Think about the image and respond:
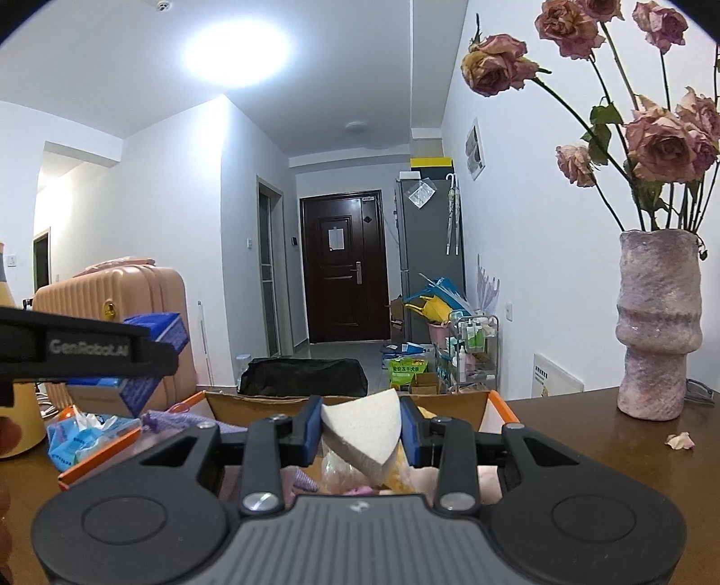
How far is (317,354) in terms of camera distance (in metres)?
4.350

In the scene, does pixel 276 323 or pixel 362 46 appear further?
pixel 276 323

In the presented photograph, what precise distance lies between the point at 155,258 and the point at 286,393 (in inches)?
89.17

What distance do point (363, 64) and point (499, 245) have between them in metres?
1.909

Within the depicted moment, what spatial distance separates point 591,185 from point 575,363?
2.425 ft

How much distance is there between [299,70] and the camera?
215.6 centimetres

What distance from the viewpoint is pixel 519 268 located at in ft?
4.686

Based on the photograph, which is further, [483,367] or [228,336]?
[228,336]

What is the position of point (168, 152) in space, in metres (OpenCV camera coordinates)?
(-1.794, -1.612, 2.444)

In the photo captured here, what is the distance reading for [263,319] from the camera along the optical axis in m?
3.382

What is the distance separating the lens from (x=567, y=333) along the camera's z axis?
974mm

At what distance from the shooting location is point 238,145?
2.712 m

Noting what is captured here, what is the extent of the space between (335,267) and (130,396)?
15.110ft

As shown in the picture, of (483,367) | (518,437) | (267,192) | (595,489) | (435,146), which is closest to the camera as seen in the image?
(595,489)

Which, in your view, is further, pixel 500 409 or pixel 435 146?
pixel 435 146

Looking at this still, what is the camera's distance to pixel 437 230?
9.098ft

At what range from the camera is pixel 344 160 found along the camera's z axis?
4190mm

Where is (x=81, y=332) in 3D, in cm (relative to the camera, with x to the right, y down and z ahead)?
(-8.9, 0.2, 7.9)

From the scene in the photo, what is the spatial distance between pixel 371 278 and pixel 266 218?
5.467 ft

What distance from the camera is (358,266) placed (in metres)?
4.612

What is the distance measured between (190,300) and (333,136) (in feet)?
8.581

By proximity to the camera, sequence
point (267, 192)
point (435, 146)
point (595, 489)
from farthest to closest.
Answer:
1. point (267, 192)
2. point (435, 146)
3. point (595, 489)

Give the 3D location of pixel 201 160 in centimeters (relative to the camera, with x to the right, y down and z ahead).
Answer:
(-138.6, -143.1, 242.2)
